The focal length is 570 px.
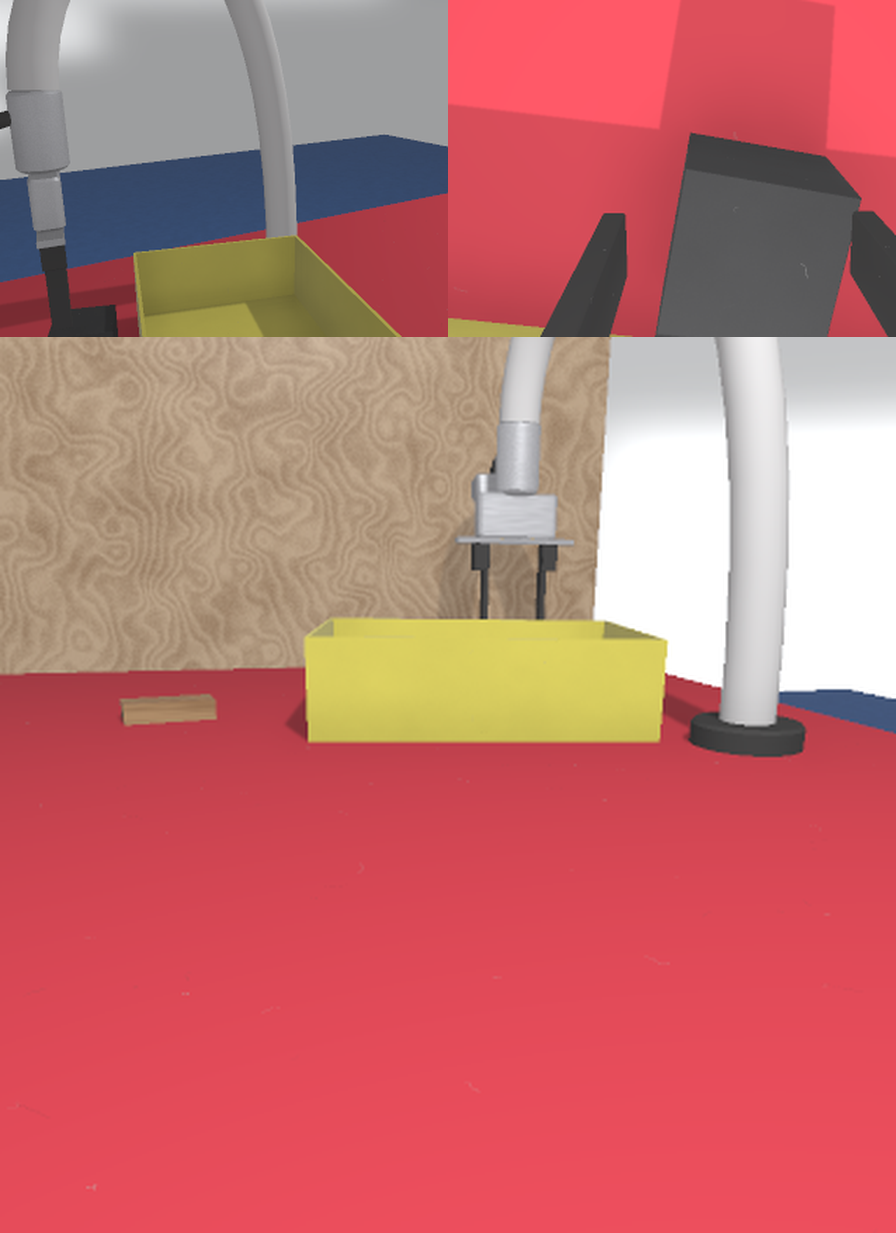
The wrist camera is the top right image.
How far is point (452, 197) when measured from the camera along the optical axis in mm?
228

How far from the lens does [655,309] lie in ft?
0.774

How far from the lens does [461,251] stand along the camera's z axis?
0.767ft

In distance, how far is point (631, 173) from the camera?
0.726 feet

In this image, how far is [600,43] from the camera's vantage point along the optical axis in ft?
0.685

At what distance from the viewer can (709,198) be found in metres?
0.168

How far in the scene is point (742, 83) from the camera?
0.210m

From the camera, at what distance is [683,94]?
0.212 metres

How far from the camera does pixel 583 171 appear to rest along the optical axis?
22.2cm
